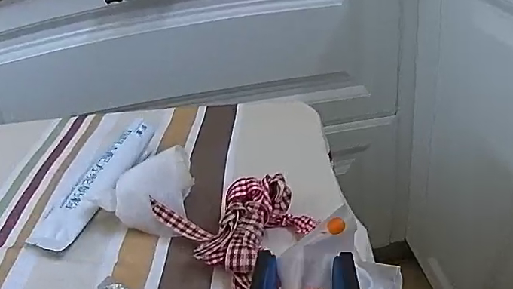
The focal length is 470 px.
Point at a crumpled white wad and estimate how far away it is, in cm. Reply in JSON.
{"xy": [154, 193], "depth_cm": 27.2}
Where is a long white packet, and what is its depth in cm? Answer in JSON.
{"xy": [99, 185], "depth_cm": 29.9}
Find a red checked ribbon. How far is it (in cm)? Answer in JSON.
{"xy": [252, 219], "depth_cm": 25.9}
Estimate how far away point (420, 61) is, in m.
0.769
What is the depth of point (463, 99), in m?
0.653
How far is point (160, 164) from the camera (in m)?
0.274
